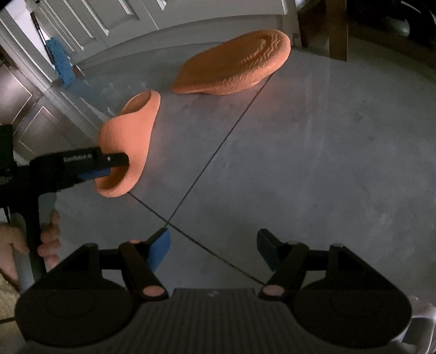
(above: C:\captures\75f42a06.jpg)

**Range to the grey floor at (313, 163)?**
22.1 cm

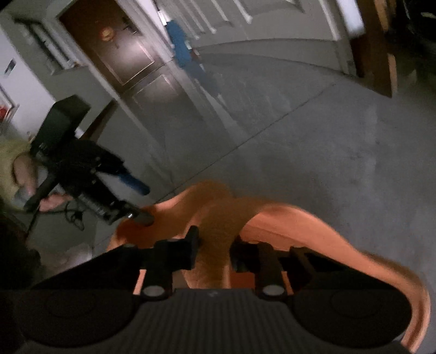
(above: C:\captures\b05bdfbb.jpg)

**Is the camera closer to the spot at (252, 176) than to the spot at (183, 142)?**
yes

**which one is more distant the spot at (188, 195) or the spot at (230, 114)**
the spot at (230, 114)

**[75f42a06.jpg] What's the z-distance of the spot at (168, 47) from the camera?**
56.5 cm

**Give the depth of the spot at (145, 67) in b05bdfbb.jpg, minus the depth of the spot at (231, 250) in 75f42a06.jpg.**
288.6 cm

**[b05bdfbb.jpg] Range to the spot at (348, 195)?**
21.3 cm

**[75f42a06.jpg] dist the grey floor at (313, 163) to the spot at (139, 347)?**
23.8 cm

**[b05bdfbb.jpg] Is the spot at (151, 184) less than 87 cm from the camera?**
yes

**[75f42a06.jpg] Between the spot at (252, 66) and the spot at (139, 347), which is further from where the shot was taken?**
the spot at (252, 66)

